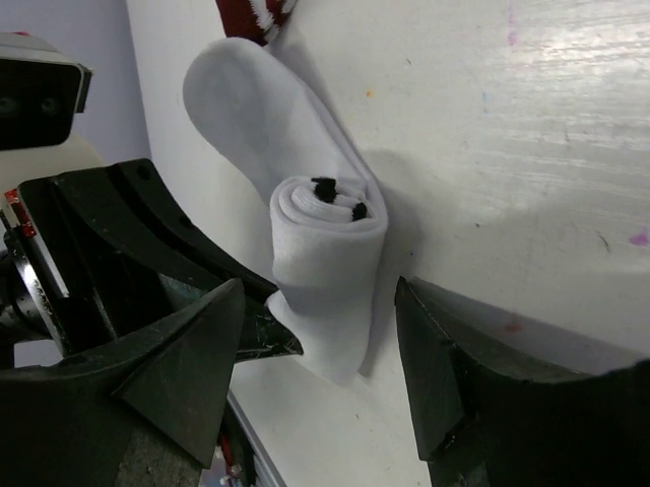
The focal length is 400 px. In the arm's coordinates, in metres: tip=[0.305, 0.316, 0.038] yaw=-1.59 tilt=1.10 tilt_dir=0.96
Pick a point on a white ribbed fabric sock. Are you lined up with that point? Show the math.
White ribbed fabric sock: at (325, 244)
Where the gripper would land if it went straight down: (325, 289)
Offset right in the image ≈ 0.009 m
Offset up in the image ≈ 0.022 m
Image right, in the arm's axes = (cos(yaw), sin(yaw)) = (cos(-1.59), sin(-1.59)) = (-0.019, -1.000)
Image up, in the arm's axes = (-sin(yaw), cos(yaw)) = (1.000, -0.019)
Move = offset right * image right + offset up * image up = 0.009 * (-0.019, -1.000) + 0.022 * (1.000, -0.019) = (0.022, -0.009) m
Target = tip + move = (0.305, 0.316) + (0.022, -0.009) = (0.327, 0.307) m
Length of the move = sqrt(0.022^2 + (-0.009)^2) = 0.024 m
Lined up (within 0.02 m)? 0.024 >= 0.02, so no
